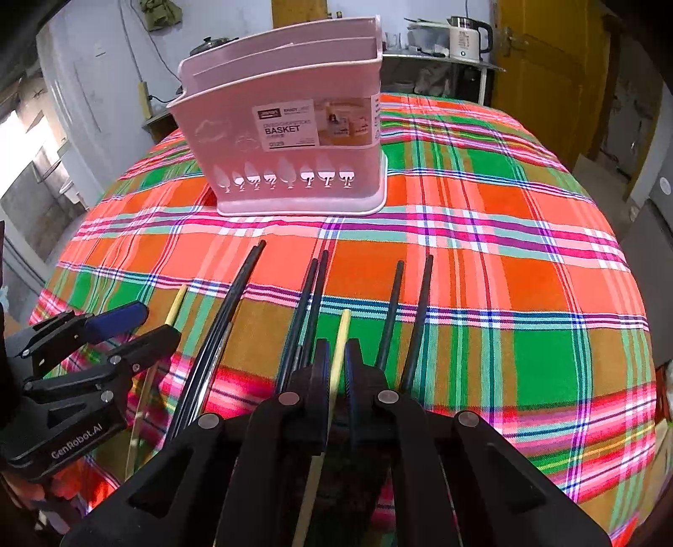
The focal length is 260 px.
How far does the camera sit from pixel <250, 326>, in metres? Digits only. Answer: 0.14
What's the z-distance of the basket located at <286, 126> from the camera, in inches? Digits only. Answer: 5
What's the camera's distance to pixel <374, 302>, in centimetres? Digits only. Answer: 14
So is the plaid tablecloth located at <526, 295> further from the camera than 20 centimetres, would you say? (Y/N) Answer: N
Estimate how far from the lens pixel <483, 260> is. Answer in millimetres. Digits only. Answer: 142
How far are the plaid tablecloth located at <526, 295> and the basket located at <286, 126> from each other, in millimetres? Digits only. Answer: 176
